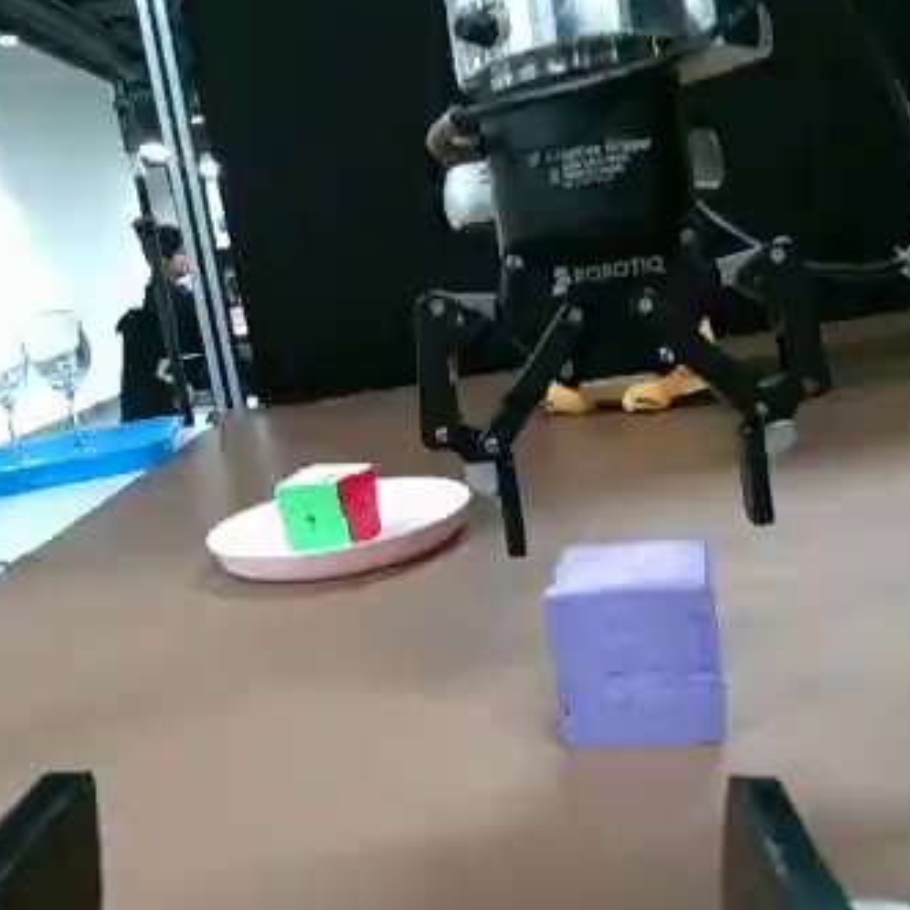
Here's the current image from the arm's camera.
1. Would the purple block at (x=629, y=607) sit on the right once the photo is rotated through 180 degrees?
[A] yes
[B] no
B
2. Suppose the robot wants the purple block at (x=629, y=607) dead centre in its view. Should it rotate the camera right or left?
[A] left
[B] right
B
